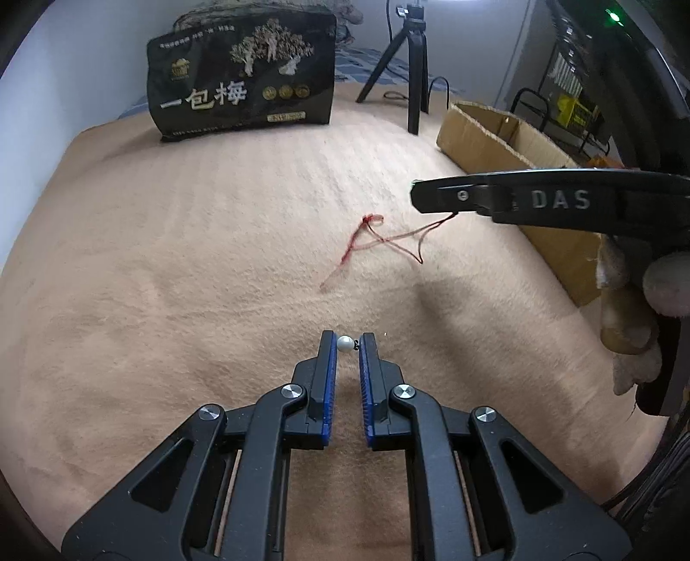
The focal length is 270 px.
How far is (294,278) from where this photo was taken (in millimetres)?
160

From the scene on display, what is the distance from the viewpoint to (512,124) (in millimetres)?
300

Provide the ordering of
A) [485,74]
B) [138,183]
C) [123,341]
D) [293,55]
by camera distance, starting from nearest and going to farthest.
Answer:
1. [123,341]
2. [138,183]
3. [293,55]
4. [485,74]

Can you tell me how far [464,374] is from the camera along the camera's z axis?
13.4 centimetres

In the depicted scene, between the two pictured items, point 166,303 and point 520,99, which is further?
point 520,99

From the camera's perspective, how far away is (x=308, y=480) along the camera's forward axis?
3.81 inches

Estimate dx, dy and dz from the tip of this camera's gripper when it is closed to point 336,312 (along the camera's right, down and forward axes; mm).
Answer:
(-5, -12, 19)

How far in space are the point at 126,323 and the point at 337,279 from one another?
0.471 ft

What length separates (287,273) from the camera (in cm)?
16.1

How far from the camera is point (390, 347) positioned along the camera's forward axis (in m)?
0.141

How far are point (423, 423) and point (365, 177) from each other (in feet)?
0.696

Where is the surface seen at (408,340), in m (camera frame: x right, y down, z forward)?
(0.035, 0.039, 0.144)

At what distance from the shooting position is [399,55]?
1229 mm

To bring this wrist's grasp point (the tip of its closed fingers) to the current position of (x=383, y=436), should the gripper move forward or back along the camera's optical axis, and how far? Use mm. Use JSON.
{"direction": "back", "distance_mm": 66}

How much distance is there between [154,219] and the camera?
17.6 centimetres

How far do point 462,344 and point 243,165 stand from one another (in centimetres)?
23.7

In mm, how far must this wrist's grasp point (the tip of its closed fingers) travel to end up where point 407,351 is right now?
37

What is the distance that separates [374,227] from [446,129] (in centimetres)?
18.0

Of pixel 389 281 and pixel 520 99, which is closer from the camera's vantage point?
pixel 389 281

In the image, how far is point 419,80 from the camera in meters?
0.289

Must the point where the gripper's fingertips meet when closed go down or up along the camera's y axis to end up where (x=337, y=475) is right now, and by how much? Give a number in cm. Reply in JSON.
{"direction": "down", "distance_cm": 6.2}

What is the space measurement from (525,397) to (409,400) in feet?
0.378

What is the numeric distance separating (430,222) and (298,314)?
0.422 ft

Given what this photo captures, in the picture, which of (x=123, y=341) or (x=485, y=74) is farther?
(x=485, y=74)

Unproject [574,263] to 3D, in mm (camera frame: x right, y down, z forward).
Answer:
(197, -8, 166)

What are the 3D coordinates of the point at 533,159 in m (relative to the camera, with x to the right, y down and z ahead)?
(0.282, -0.170, 0.301)

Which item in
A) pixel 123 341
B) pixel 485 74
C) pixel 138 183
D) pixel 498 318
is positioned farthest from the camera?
pixel 485 74
